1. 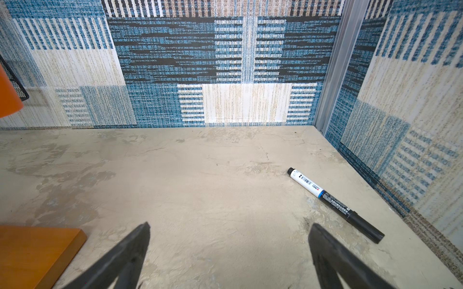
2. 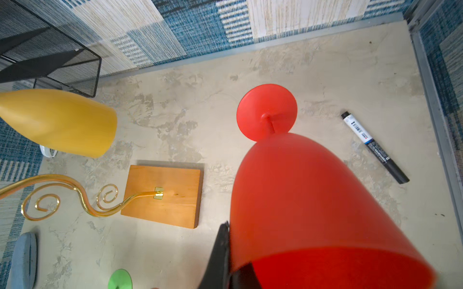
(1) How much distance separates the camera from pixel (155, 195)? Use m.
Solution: 0.388 m.
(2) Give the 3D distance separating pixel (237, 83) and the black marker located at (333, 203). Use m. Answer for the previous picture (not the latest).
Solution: 0.349 m.
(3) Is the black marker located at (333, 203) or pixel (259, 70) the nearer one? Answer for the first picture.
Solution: The black marker located at (333, 203).
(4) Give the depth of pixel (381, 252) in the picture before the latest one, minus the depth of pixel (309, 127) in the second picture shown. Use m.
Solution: -0.147 m.
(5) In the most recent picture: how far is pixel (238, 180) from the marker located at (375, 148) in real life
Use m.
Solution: 0.327 m.
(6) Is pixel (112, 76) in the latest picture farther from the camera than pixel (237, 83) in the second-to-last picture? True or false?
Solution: True.
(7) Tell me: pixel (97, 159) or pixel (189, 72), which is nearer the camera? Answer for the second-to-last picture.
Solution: Pixel (97, 159).
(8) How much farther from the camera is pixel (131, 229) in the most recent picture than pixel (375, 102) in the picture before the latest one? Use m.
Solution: 0.088 m.
